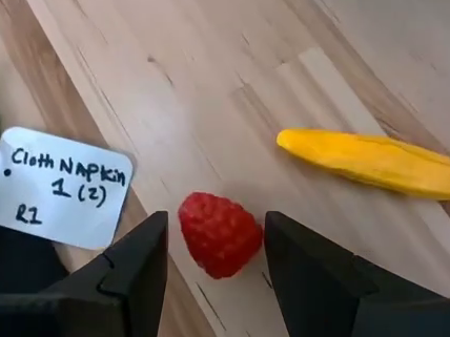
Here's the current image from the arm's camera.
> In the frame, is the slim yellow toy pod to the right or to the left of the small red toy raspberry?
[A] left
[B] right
[B]
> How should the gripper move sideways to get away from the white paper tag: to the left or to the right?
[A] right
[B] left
[A]
